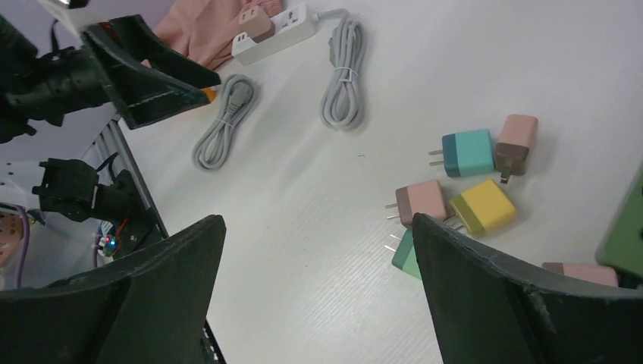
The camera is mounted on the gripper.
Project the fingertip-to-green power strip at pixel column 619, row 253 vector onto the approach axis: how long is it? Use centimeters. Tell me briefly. 3.0 centimetres along the approach axis.
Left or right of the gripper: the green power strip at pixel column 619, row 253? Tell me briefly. Right, as far as I can tell.
